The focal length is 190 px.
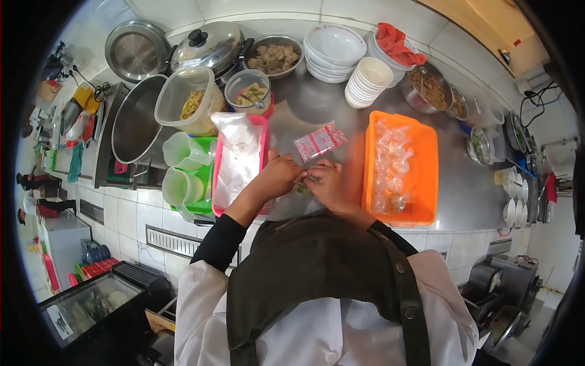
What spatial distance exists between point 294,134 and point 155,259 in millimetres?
1952

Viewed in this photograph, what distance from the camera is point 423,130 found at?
46.3cm

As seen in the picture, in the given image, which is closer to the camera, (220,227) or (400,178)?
(220,227)

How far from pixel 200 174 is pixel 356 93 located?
0.525 m

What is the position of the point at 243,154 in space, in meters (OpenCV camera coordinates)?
(-0.164, -0.105, 0.498)

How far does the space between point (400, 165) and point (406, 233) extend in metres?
1.171

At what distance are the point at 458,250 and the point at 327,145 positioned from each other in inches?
87.62

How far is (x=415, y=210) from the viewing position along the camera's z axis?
526 mm

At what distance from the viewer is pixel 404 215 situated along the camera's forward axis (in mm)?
532

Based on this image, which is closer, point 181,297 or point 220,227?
point 181,297

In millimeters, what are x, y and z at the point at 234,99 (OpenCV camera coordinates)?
(-217, -297, 520)

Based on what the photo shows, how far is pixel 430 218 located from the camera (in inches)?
18.11

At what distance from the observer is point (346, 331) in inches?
5.60

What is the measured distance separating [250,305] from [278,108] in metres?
0.532

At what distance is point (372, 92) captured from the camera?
0.425 meters

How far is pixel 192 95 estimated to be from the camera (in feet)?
1.473

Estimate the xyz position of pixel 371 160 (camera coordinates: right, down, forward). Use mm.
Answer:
(173, -80, 443)

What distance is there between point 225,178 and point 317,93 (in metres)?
0.432

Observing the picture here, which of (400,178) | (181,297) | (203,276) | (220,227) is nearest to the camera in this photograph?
(181,297)

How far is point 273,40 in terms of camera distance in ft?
1.623

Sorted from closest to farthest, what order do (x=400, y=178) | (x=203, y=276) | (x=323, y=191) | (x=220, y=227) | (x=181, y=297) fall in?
(x=181, y=297), (x=203, y=276), (x=220, y=227), (x=323, y=191), (x=400, y=178)

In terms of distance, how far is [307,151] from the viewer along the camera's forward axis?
0.532 meters

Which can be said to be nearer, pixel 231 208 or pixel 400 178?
pixel 231 208
